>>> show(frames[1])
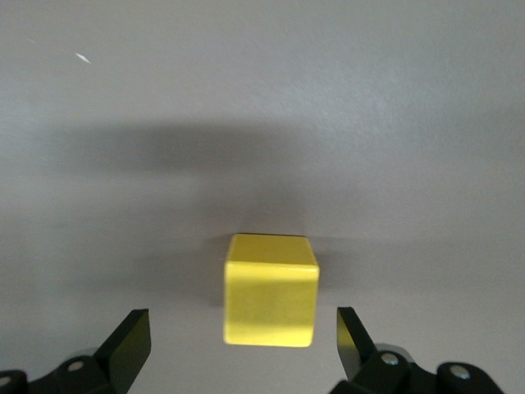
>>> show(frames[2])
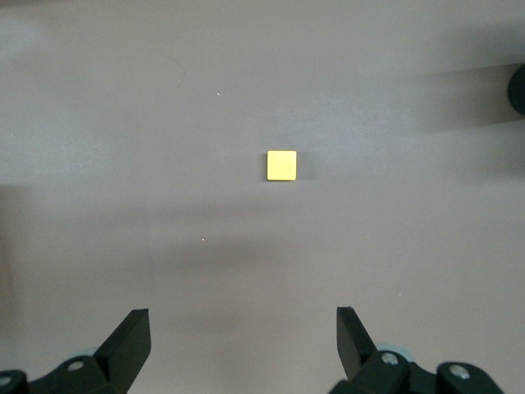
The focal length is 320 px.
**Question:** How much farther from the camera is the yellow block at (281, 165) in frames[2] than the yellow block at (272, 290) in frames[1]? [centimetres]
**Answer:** 37.4

